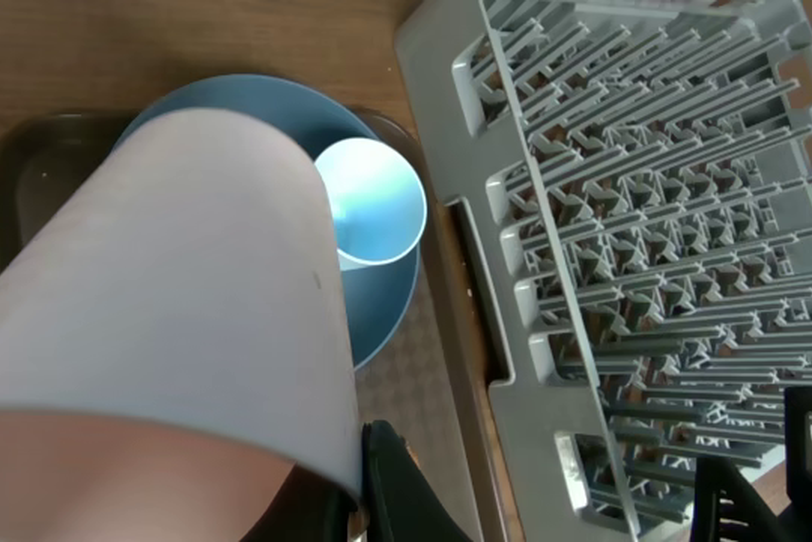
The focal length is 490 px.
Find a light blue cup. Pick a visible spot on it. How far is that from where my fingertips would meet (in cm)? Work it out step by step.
Where the fingertips would meet: pixel (344, 445), depth: about 9.5 cm
Light blue cup: pixel (373, 187), depth: about 31.0 cm
Ahead = object depth - fingertip depth = 31.0 - 9.5 = 21.5 cm
Right of the fingertips: about 1.6 cm
Down from the fingertips: about -8.7 cm
Total distance = sqrt(ahead^2 + right^2 + down^2) = sqrt(21.5^2 + 1.6^2 + (-8.7)^2) = 23.2 cm
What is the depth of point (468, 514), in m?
0.369
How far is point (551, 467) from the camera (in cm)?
35.2
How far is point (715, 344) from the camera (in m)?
0.496
